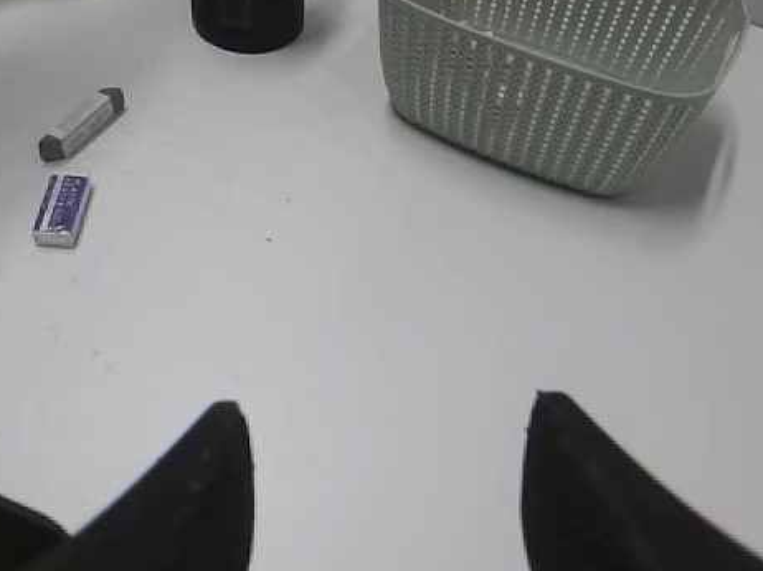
From the image, the width of the eraser is estimated at 2.4cm.
In this image, the depth of the eraser is roughly 43.6cm.
